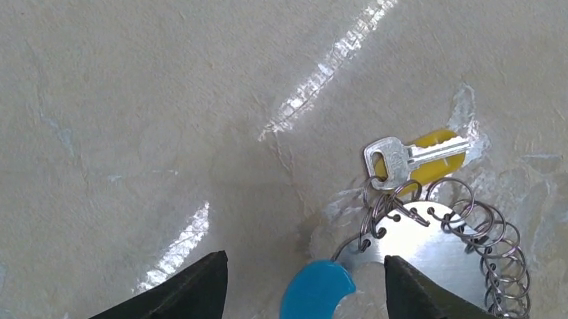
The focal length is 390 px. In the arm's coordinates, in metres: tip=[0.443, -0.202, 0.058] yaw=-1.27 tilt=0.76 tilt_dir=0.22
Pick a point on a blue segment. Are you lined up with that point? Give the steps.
Blue segment: pixel (314, 293)
Where the gripper would land if it went straight down: (301, 239)
Offset right in the image ≈ 0.007 m
Offset up in the image ≈ -0.026 m
Image right, in the arm's axes = (cos(yaw), sin(yaw)) = (cos(-1.27), sin(-1.27)) = (0.296, -0.955)
Image up, in the arm's axes = (-sin(yaw), cos(yaw)) = (0.955, 0.296)
Move = offset right · image right + offset up · image up = 0.007 · (0.296, -0.955) + (-0.026) · (0.955, 0.296) = (-0.023, -0.014) m
New position = tip + move = (0.443, -0.202) + (-0.023, -0.014) = (0.420, -0.216) m
Length of the move = √((-0.023)² + (-0.014)²) = 0.027 m
Lined up (within 0.02 m)? 0.027 ≥ 0.02, so no
